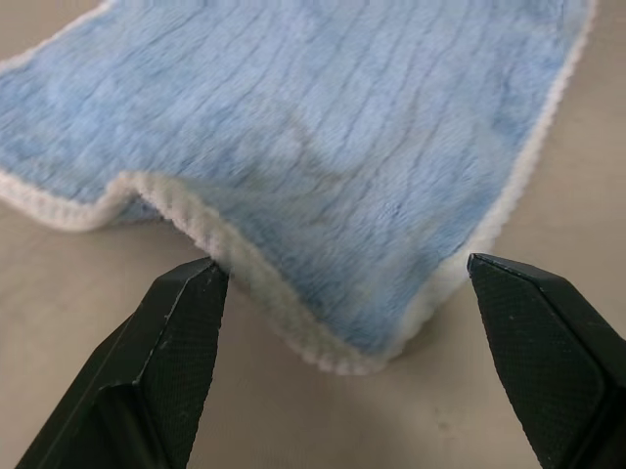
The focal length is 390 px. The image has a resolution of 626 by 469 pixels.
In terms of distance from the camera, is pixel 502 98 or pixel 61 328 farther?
pixel 502 98

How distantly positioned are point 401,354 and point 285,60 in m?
0.12

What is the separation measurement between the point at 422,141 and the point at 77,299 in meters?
0.12

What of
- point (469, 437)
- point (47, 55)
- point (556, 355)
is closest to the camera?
point (556, 355)

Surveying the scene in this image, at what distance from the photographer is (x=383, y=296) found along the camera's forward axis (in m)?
0.11

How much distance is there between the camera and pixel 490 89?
156mm

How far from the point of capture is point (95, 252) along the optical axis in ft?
0.39

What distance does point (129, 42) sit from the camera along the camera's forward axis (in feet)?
0.49

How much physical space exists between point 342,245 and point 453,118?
71 mm

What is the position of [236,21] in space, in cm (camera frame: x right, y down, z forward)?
(-3.2, -8.9, 15.9)

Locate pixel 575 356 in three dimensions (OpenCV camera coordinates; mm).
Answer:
(43, 20, 62)

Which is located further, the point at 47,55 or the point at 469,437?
the point at 47,55

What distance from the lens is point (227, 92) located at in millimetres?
142

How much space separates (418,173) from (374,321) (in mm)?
54

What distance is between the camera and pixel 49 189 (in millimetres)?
122

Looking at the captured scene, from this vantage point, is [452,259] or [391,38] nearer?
[452,259]

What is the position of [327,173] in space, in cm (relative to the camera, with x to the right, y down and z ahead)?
(0.5, -2.1, 12.7)

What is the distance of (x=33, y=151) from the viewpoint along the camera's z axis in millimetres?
127

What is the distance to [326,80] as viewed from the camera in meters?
0.15

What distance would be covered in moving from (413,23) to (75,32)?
0.458ft

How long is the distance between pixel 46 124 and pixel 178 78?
4.8 cm

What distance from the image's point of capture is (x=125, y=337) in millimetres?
62

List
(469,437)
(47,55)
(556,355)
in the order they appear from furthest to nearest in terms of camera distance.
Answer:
(47,55), (469,437), (556,355)
